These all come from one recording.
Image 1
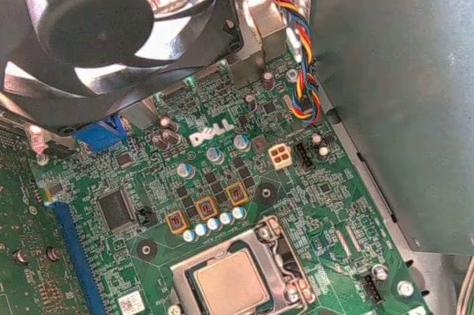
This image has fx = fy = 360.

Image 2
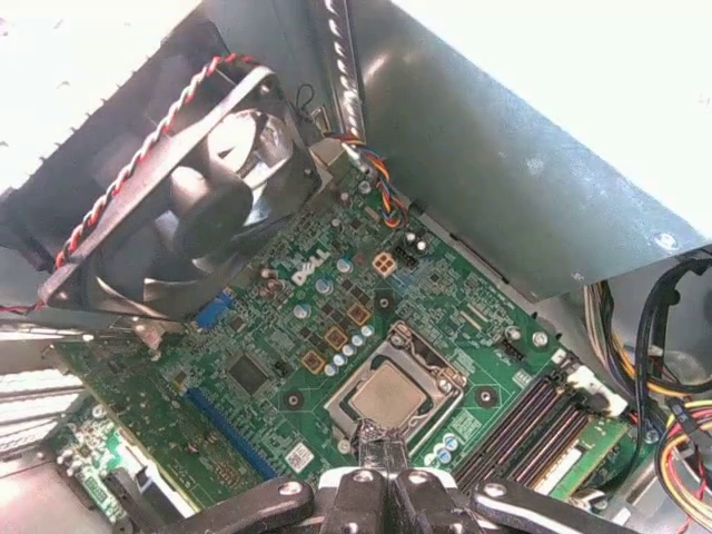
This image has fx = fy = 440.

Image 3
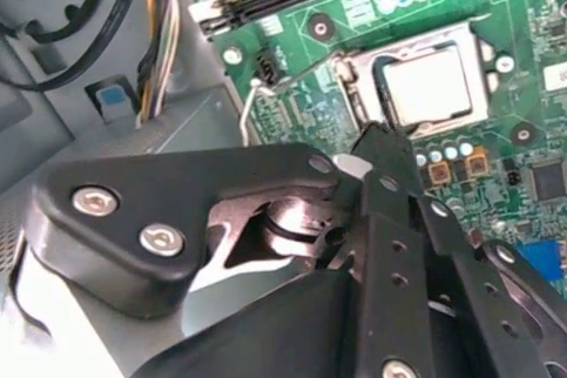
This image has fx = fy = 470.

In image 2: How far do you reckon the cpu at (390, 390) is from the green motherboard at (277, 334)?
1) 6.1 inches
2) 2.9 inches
2) 2.9 inches

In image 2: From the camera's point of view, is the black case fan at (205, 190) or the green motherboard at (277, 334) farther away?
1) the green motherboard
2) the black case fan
1) the green motherboard

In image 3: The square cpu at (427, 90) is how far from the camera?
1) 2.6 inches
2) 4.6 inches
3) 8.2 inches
3) 8.2 inches

